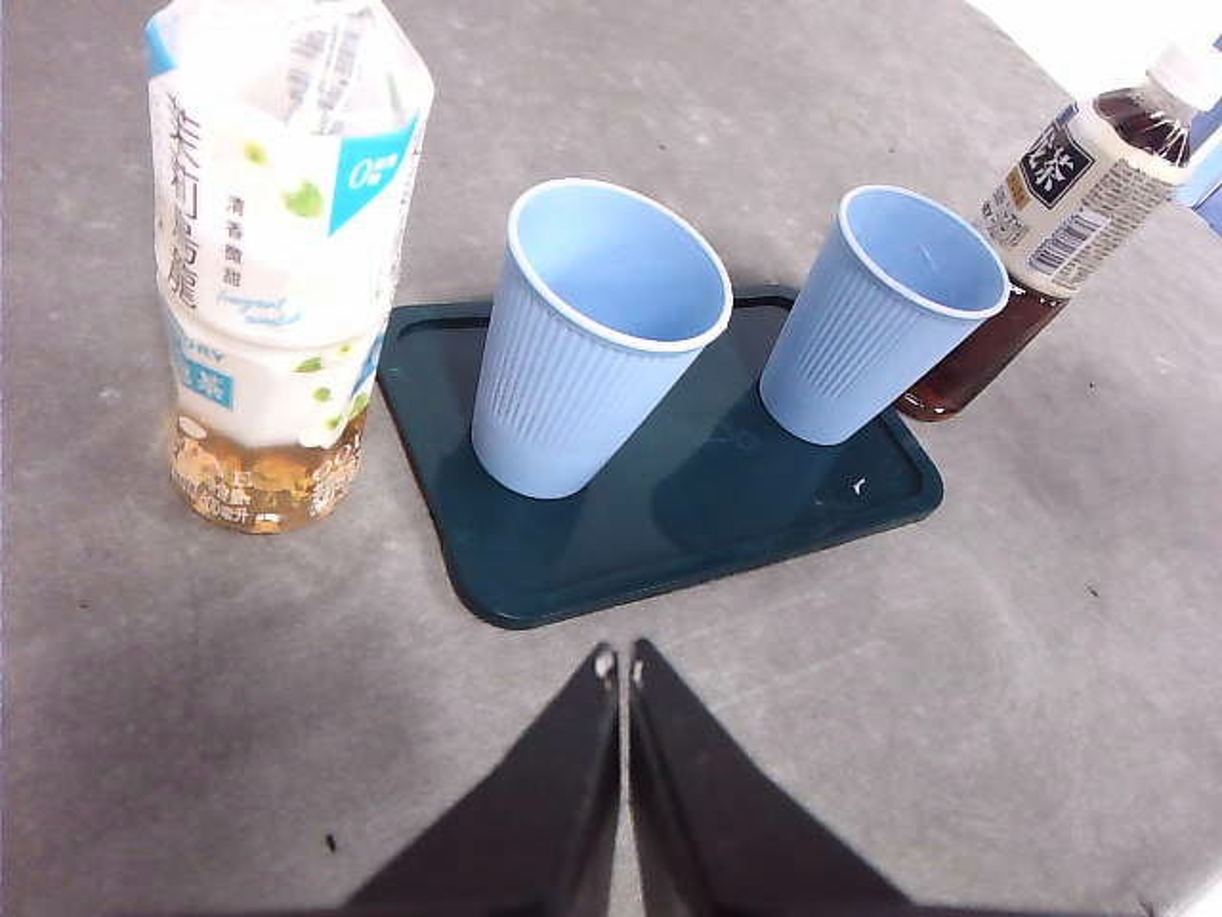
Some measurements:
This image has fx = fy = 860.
I'm trying to figure out the layout here. Is the bottle at (1110,161) on the left or the right of the blue cup at (613,295) in the photo? right
With the blue cup at (613,295) as reference, answer right or left: where is the label at (1079,190) in the image? right
Is the blue cup at (613,295) narrow enough for a parallel gripper with a 3 cm stroke? Answer yes or no. no
